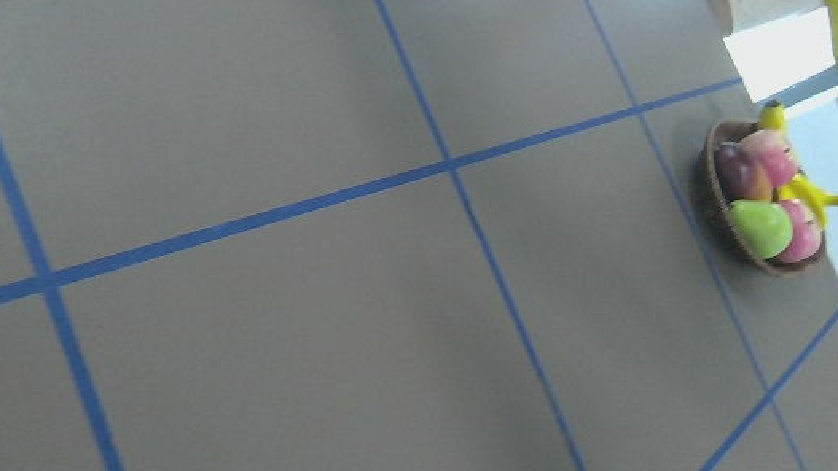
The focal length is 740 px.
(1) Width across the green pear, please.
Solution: around 6.4 centimeters
